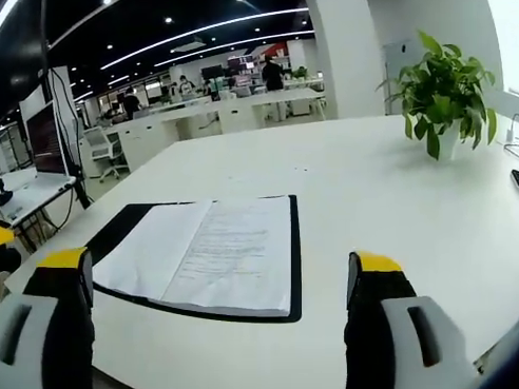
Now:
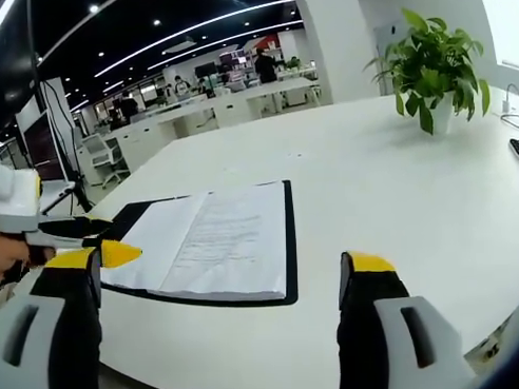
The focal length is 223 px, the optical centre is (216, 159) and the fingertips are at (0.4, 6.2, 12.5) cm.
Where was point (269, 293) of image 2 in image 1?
[274, 310]
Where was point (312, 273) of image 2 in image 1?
[316, 291]
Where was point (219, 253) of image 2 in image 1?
[224, 266]
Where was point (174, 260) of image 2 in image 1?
[177, 270]
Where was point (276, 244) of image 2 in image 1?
[282, 260]
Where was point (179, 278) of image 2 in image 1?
[182, 289]
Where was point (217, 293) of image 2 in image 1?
[222, 307]
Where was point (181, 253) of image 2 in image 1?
[185, 263]
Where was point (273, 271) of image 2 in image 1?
[279, 289]
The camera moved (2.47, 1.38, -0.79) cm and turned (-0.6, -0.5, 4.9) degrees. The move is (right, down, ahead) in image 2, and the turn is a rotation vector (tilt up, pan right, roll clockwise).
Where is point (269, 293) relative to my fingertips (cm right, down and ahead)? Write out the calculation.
In image 1: (274, 310)
Lens distortion: too large to triangulate
Estimated depth ~ 23.7 cm
Right of the camera ~ 6.7 cm
Down from the camera ~ 16.7 cm
Offset = (right, down, depth) - fingertips = (6.7, 16.7, 23.7) - (0.4, 6.2, 12.5) = (6.3, 10.5, 11.2) cm
Between the fingers? no
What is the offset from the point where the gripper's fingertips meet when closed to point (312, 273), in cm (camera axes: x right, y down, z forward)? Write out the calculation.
In image 1: (316, 291)
Lens distortion: too large to triangulate
Estimated depth ~ 25.2 cm
Right of the camera ~ 13.0 cm
Down from the camera ~ 15.4 cm
Offset = (right, down, depth) - fingertips = (13.0, 15.4, 25.2) - (0.4, 6.2, 12.5) = (12.6, 9.2, 12.7) cm
Between the fingers? no
